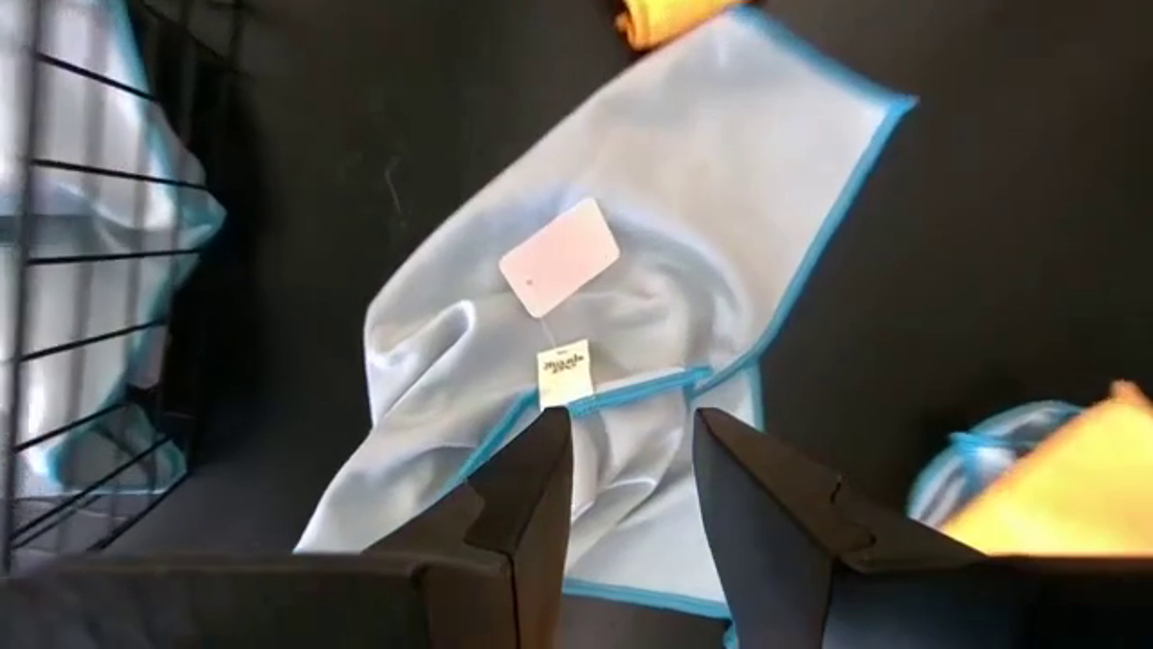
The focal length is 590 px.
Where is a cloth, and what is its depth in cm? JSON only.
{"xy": [717, 150], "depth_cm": 26.4}
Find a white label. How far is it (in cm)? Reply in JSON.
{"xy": [562, 363], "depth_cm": 27.9}
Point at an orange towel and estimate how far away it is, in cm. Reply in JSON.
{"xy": [1067, 507], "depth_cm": 23.3}
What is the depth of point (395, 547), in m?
0.058
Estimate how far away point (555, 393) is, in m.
0.281
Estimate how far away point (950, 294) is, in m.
0.269
